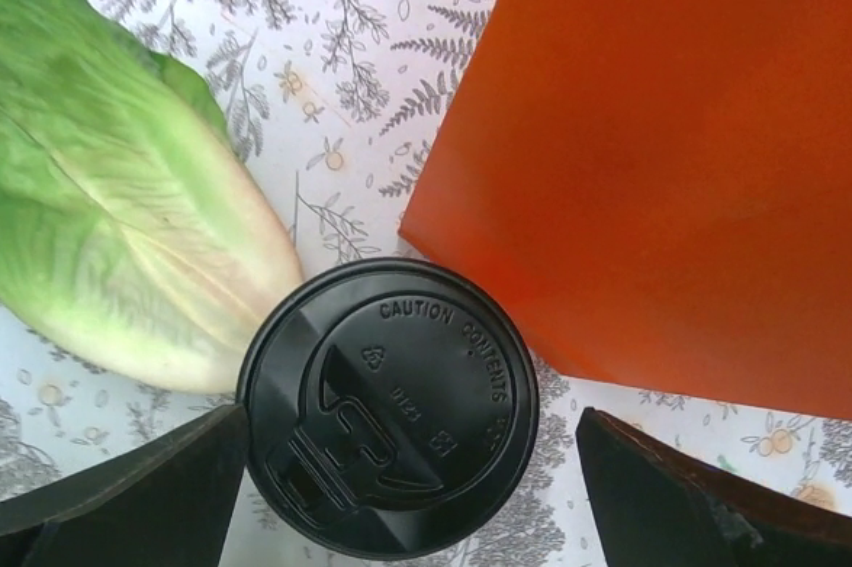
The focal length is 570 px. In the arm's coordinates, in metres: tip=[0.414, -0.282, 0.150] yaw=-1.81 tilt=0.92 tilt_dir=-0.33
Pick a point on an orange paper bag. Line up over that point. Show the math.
Orange paper bag: pixel (659, 177)
Spot straight below the gripper: (413, 421)
Offset right in the picture ~ 0.037 m
Offset up in the picture ~ 0.047 m
Picture right, in the arm's axes = (cos(yaw), sin(yaw)) = (cos(-1.81), sin(-1.81)) = (-0.237, -0.972)
Picture up, in the arm's axes = (-sin(yaw), cos(yaw)) = (0.972, -0.237)
Move = offset right * picture right + offset up * picture up = 0.037 * (-0.237, -0.972) + 0.047 * (0.972, -0.237) = (0.037, -0.047) m
New position = tip + move = (0.414, -0.282) + (0.037, -0.047) = (0.451, -0.329) m
Distance to move = sqrt(0.037**2 + (-0.047)**2) = 0.060 m
Lined up to begin with (within 0.02 m)? 0.060 >= 0.02, so no
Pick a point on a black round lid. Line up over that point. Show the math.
Black round lid: pixel (389, 395)
Spot straight below the gripper: (413, 421)
Offset right in the picture ~ -0.007 m
Offset up in the picture ~ 0.008 m
Picture right, in the arm's axes = (cos(yaw), sin(yaw)) = (cos(-1.81), sin(-1.81)) = (-0.237, -0.972)
Picture up, in the arm's axes = (-sin(yaw), cos(yaw)) = (0.972, -0.237)
Move = offset right * picture right + offset up * picture up = -0.007 * (-0.237, -0.972) + 0.008 * (0.972, -0.237) = (0.009, 0.005) m
New position = tip + move = (0.414, -0.282) + (0.009, 0.005) = (0.423, -0.277) m
Distance to move = sqrt(0.009**2 + 0.005**2) = 0.010 m
Lined up to begin with (within 0.02 m)? 0.010 < 0.02, so yes
